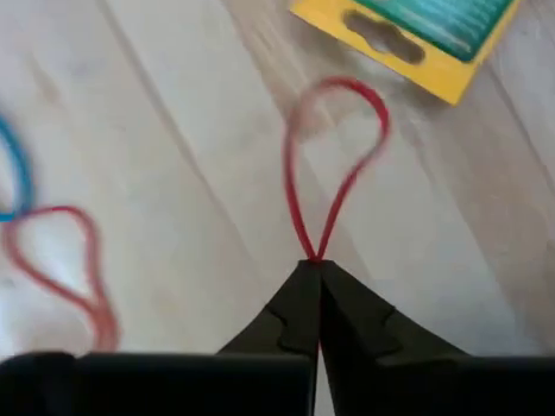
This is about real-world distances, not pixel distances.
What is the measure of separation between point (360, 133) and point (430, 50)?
0.129ft

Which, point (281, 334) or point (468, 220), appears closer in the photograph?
point (281, 334)

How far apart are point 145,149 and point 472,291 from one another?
6.06 inches

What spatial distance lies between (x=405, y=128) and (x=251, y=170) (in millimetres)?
66

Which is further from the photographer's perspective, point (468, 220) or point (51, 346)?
point (51, 346)

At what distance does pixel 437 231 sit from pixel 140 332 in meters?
0.144

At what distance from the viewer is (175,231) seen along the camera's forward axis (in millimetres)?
178

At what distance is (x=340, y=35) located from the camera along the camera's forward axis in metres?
0.140

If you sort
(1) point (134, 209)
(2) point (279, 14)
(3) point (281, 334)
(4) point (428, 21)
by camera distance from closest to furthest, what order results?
1. (3) point (281, 334)
2. (4) point (428, 21)
3. (2) point (279, 14)
4. (1) point (134, 209)

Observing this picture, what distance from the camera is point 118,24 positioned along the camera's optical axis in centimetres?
17.0

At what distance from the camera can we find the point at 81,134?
0.180 meters

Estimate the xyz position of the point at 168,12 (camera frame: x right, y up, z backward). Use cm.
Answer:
(-4.7, 8.4, -16.6)

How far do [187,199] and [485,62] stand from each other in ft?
0.440

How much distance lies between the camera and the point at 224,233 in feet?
0.569

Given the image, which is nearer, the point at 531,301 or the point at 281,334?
the point at 281,334

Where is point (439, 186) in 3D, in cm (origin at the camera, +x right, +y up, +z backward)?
(6.5, 0.9, -15.5)

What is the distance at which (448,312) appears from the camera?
0.526ft

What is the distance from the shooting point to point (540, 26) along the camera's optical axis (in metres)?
0.142

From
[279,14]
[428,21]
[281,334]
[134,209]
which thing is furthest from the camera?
[134,209]

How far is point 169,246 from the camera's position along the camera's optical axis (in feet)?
0.587

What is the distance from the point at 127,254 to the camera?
0.601ft

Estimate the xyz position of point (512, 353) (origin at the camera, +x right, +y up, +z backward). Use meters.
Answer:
(0.098, -0.060, -0.158)

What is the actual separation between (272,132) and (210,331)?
0.095m
